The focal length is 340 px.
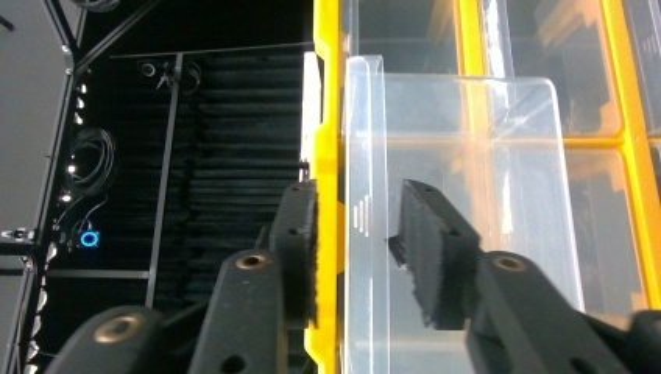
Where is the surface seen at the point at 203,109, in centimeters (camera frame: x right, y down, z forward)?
(-80.7, -49.2, 214.2)

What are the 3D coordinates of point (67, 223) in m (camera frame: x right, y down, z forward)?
(-1.098, 0.151, 1.401)

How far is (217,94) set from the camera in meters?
2.164

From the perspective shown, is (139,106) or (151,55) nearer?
(151,55)

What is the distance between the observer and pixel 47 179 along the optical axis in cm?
131.0

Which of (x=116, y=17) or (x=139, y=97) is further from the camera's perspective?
(x=139, y=97)

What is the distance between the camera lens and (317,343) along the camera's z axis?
188mm

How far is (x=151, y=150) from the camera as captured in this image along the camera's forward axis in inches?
83.58

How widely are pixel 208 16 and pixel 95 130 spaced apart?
658mm

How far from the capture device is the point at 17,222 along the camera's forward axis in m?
1.343

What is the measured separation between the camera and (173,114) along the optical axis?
83.55 inches

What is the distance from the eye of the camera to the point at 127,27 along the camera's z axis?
138.7cm

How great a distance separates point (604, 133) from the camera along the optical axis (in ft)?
0.701

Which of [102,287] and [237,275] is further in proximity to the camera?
[102,287]

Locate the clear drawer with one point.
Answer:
(468, 156)

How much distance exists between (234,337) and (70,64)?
70.69 inches

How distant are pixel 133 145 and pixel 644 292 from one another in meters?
2.431

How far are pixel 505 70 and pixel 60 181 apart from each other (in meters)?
1.639
